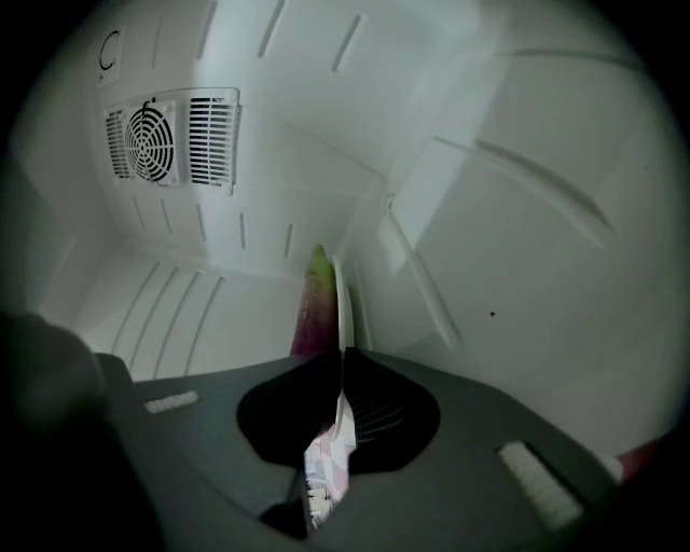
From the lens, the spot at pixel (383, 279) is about 12.6 cm away.
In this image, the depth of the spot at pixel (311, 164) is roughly 13.5 cm.
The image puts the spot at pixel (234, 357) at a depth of 16.3 cm.
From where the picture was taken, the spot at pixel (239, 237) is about 18.6 cm away.
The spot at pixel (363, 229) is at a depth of 17.5 cm.
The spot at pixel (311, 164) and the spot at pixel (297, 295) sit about 18.2 cm from each other.
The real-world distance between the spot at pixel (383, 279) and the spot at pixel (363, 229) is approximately 7.3 cm.
